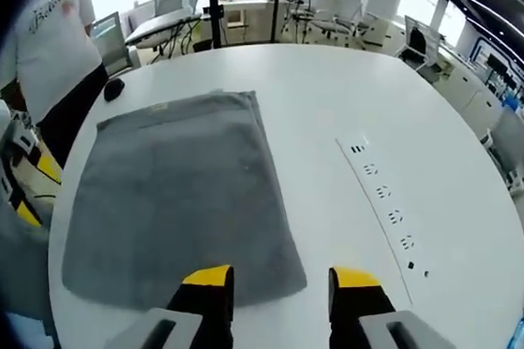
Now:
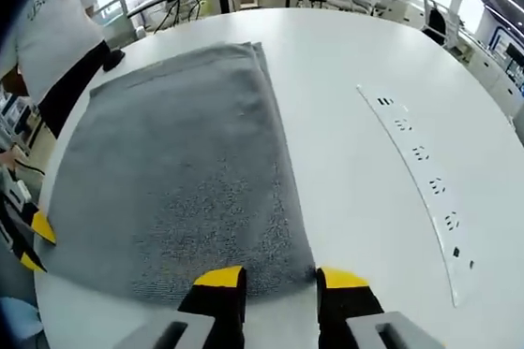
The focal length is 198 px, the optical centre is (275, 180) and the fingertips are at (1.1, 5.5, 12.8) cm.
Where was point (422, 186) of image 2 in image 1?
[382, 217]
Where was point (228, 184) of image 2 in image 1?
[231, 227]
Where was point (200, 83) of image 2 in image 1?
[206, 134]
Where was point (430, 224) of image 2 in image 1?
[388, 245]
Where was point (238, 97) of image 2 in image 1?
[239, 151]
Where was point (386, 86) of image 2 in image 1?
[362, 129]
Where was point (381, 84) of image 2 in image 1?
[356, 128]
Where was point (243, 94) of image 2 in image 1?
[243, 147]
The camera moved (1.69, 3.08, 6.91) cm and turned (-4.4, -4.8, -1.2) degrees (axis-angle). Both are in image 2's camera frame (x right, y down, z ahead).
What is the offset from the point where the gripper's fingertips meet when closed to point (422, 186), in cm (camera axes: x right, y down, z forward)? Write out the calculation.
Same point in image 1: (382, 217)
Lens distortion: too large to triangulate
Depth by eye: about 15.7 cm
Right of the camera: about 14.7 cm
Down from the camera: about 0.6 cm
From the fingertips = (right, down, depth) - fingertips = (14.7, 0.6, 15.7) - (1.1, 5.5, 12.8) = (13.6, -4.9, 2.9) cm
Between the fingers? no
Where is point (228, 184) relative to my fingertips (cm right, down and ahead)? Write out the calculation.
Same point in image 1: (231, 227)
Lens distortion: small
Corrected for the turn = (231, 227) rotated by (4.4, 4.8, 1.2) degrees = (248, 210)
Disparity in y = 210 - 184 = 26 px
Pixels from centre = 210 - 180 = 30 px
Depth = (focal length * move down - pixels from centre * move ahead) / disparity = (198 * 3.08 - 30 * 6.91) / 26 = (609.84 - 207.3) / 26 = 402.54 / 26 = 15.5 cm
Right of the camera = (x - centre x) * depth / focal length = (228 - 275) * 15.5 / 198 = -3.7 cm
Down from the camera = (y - centre y) * depth / focal length = (184 - 180) * 15.5 / 198 = 0.3 cm
From the fingertips = (right, down, depth) - fingertips = (-3.7, 0.3, 15.5) - (1.1, 5.5, 12.8) = (-4.8, -5.2, 2.7) cm
Between the fingers? no
